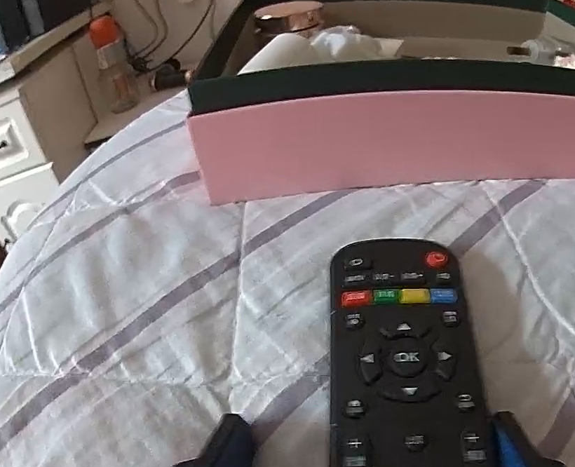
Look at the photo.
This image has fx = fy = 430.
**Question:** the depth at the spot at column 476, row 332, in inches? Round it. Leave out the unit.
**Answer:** 5

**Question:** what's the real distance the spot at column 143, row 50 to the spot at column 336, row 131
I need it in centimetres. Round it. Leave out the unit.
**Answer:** 123

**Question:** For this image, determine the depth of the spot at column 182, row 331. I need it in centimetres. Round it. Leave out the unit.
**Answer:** 14

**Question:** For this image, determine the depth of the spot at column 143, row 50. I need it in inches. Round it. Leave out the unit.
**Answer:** 47

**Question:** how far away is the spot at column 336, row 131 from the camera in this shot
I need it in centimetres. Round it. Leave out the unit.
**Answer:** 17

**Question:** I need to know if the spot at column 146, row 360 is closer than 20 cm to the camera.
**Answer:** Yes.

